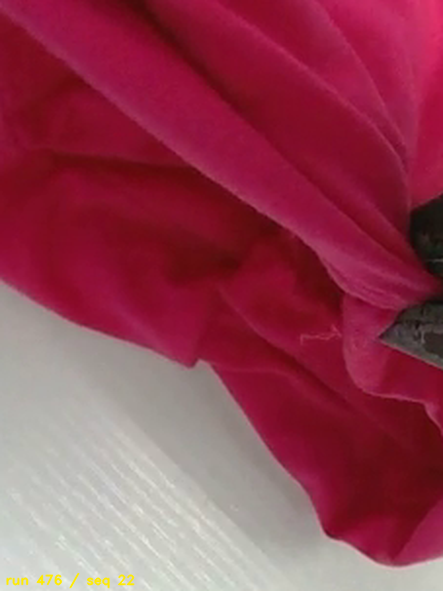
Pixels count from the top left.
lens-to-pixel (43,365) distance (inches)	7.6
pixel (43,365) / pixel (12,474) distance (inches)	1.0
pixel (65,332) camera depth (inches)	7.6
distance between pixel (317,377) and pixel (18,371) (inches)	2.6
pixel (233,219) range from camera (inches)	7.1
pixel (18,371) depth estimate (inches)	7.6
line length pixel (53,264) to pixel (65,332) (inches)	0.9
